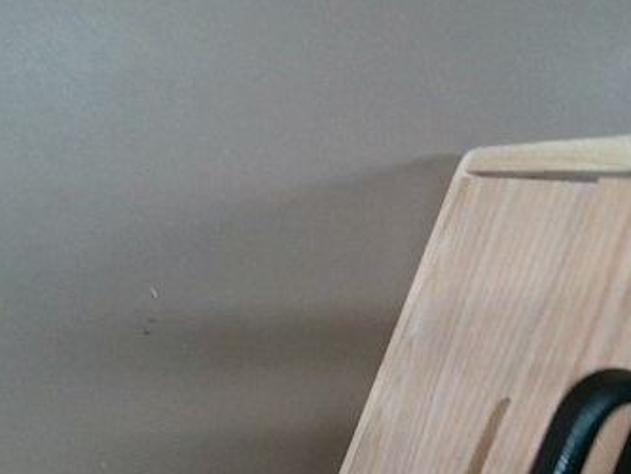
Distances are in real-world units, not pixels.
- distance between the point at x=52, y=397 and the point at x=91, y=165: 13 centimeters.
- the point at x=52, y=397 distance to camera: 40 centimeters.
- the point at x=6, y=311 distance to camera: 39 centimeters.
